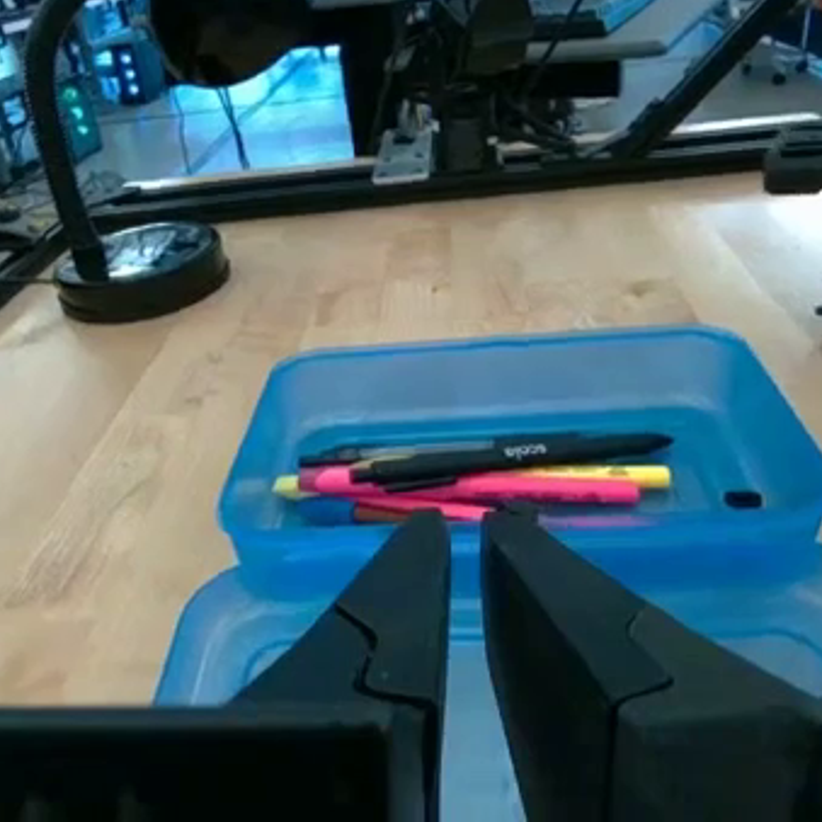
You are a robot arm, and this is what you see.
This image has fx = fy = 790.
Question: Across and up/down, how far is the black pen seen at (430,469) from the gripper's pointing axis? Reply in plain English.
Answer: To center the black pen seen at (430,469) on the tool axis, the gripper moves 1.0 cm to the right and 8.4 cm down.

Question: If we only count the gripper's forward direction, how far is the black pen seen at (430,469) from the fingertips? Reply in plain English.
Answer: The forward offset of the black pen seen at (430,469) from the gripper's fingertips along the gripper's pointing direction is 19.8 cm.

